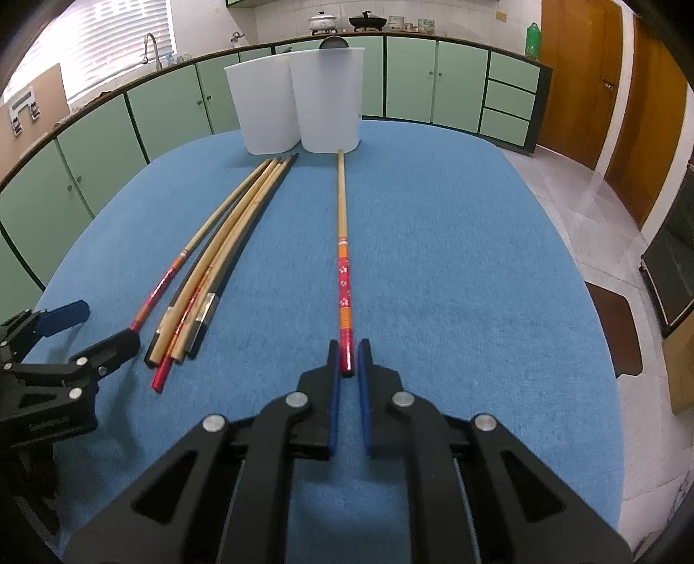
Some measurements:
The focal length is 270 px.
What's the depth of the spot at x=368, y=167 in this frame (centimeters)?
It's roughly 24.7 cm from the lens.
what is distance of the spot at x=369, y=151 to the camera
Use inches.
About 10.8 in from the camera.
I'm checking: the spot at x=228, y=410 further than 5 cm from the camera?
yes
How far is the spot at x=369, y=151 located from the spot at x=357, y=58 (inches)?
About 4.4 in, straight-line.
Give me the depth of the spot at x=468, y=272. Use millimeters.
Maybe 159 mm.
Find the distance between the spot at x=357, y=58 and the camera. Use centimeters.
18.7 cm or so.
